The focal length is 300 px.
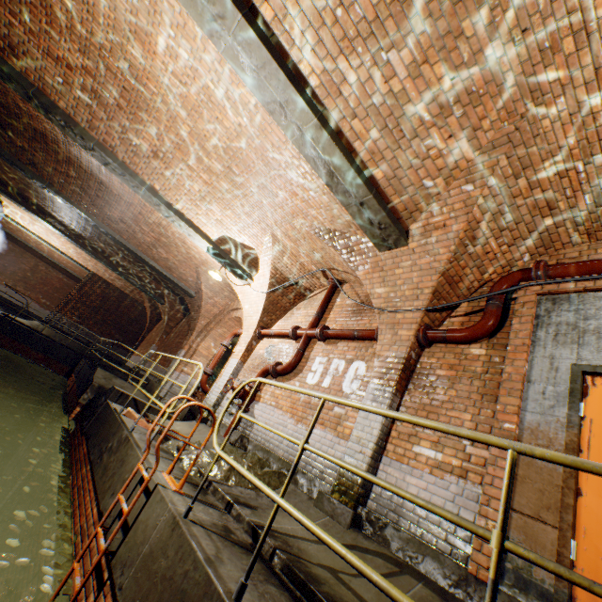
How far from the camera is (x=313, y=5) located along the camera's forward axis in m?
3.06

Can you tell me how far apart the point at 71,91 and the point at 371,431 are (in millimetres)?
8233

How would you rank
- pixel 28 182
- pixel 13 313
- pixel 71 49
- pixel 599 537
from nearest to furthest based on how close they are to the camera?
pixel 599 537 → pixel 71 49 → pixel 28 182 → pixel 13 313

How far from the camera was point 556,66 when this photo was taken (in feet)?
9.15

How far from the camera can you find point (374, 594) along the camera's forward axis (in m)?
2.57

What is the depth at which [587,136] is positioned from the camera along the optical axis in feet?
10.2

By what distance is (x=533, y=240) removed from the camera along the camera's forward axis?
4156 millimetres

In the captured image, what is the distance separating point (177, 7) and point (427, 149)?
3471mm

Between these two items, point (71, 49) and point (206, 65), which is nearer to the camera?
point (206, 65)

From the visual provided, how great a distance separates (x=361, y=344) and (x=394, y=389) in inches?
55.7

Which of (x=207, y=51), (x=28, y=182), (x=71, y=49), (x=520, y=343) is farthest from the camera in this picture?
(x=28, y=182)

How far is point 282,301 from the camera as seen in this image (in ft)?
28.0

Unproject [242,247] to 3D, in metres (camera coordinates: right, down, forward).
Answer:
(-1.55, -1.40, 7.93)

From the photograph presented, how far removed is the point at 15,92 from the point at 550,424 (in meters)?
11.5

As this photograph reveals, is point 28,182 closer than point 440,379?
No

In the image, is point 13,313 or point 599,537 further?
point 13,313

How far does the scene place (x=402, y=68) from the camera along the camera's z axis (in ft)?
10.6

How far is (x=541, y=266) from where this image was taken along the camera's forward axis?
3926mm

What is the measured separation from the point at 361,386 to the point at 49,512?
5.52 meters

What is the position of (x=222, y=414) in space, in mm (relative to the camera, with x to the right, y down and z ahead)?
(-828, 1195, 3174)

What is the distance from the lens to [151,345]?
1753 cm

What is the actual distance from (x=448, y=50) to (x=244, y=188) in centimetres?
419

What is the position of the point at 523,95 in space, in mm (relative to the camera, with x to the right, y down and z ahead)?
(2259, -2087, 3057)
